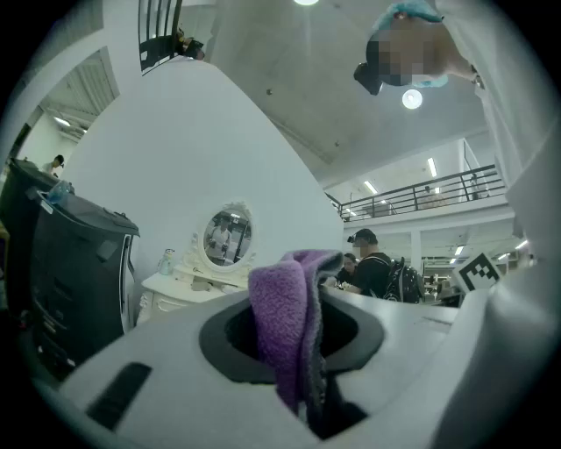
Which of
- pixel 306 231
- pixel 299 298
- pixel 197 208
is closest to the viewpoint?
pixel 299 298

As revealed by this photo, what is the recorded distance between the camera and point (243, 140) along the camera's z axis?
1.381 metres

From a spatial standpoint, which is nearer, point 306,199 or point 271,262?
point 271,262

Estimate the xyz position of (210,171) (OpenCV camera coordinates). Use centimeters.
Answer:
(-71.4, -51.0, 116.0)

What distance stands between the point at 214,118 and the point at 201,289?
176.2 centimetres

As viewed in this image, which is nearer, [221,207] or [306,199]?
[221,207]

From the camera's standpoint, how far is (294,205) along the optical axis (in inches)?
66.25

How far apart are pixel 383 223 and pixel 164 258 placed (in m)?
4.354

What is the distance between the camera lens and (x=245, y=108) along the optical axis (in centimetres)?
144.2

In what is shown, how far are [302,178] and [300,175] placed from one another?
5.5 centimetres

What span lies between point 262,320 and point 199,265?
1248 mm

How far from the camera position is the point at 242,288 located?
3.558 feet

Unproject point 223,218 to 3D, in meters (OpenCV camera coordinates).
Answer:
(-0.587, -0.044, 1.241)

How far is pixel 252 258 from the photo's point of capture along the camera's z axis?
4.280 ft

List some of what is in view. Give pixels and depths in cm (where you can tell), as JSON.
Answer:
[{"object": "mirror", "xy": [227, 237]}, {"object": "purple cloth", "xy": [288, 325], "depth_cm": 6.4}]

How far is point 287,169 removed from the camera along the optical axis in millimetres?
1696

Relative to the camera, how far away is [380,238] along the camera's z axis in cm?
330.4

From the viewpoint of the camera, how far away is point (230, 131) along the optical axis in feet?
4.275
